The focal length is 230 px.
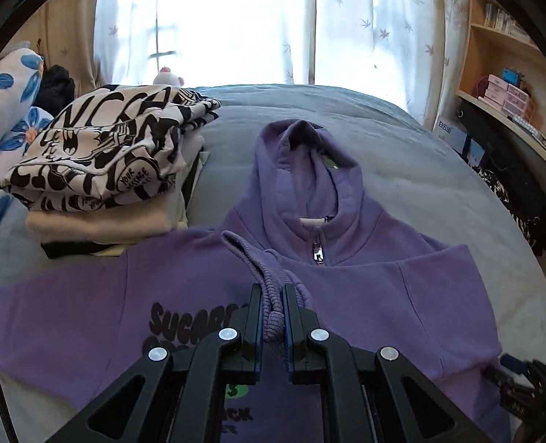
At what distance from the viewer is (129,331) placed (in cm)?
17.8

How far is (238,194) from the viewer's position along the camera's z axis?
13.83 inches

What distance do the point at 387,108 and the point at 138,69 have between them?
49.89 inches

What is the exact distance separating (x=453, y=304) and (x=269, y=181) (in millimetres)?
322

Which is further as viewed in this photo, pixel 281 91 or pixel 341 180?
pixel 281 91

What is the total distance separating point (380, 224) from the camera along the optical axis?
0.302m

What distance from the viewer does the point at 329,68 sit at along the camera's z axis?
920mm

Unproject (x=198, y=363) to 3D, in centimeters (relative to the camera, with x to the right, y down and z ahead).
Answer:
(-2.3, 4.5, 5.8)

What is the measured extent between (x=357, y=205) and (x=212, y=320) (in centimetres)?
24.5

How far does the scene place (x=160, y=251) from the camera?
0.803ft

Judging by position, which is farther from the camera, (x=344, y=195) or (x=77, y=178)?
(x=344, y=195)

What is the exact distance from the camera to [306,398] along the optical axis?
15.5 centimetres

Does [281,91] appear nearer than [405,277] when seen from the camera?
No

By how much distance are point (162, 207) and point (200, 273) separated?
9.3 centimetres

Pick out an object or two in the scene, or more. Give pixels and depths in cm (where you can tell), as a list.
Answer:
- ribbed cuff (266, 279)
- purple hoodie (380, 297): 23.3 cm

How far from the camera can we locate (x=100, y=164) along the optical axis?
0.208 metres

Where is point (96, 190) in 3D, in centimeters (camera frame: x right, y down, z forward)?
(-19.4, -3.7, 19.3)

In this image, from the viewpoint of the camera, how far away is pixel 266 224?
0.285m
